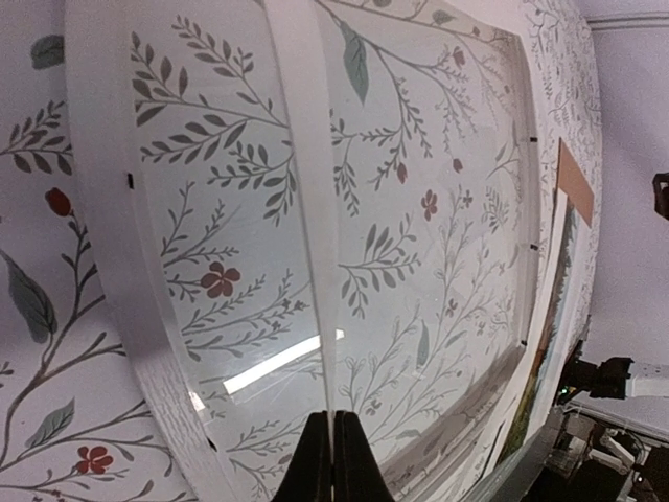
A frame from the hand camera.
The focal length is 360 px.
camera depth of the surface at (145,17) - 9 centimeters
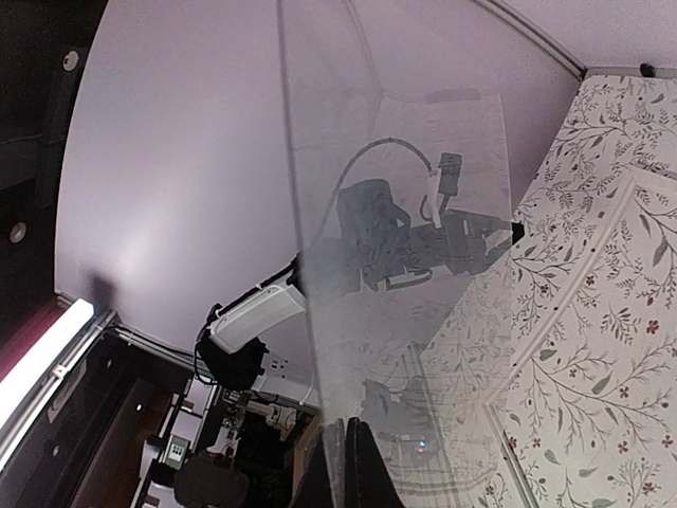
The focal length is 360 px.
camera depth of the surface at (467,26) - 56 centimeters
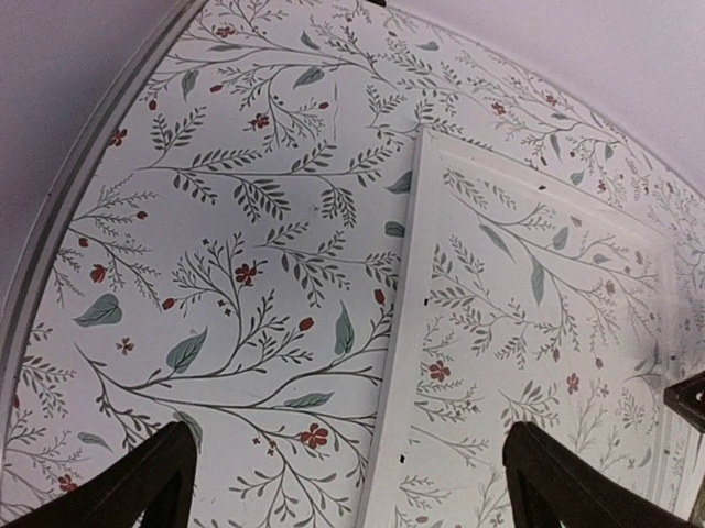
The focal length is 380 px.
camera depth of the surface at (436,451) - 22 centimeters
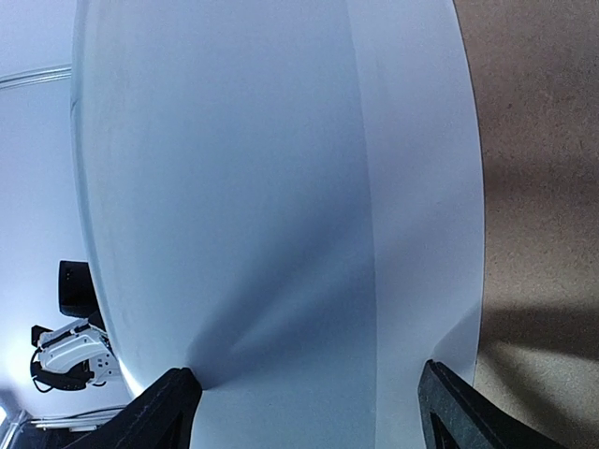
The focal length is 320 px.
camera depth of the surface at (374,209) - 10 centimeters
